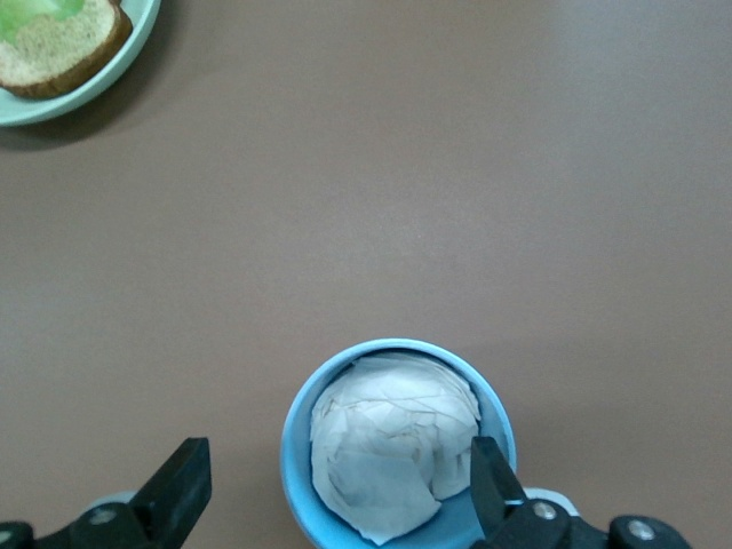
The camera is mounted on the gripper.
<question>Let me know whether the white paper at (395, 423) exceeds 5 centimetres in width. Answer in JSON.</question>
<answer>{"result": true}</answer>
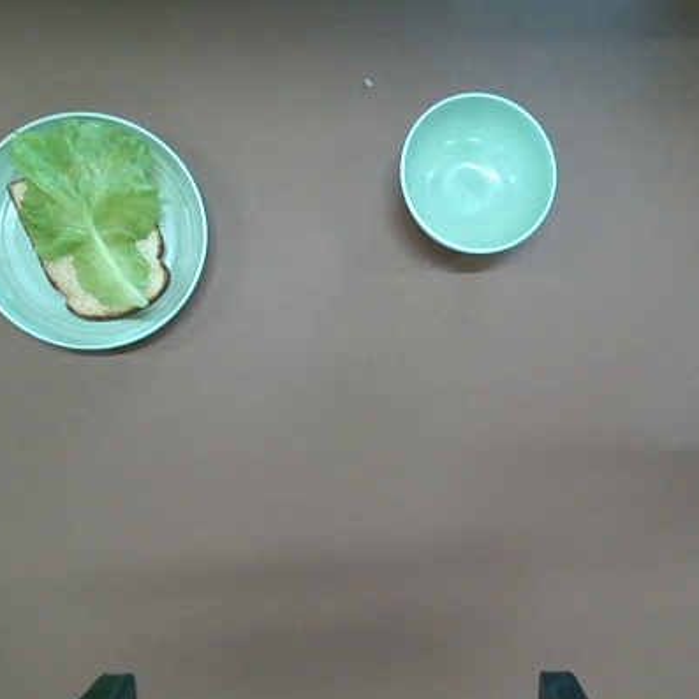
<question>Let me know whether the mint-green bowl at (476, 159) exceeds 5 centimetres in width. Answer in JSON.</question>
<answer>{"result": true}</answer>
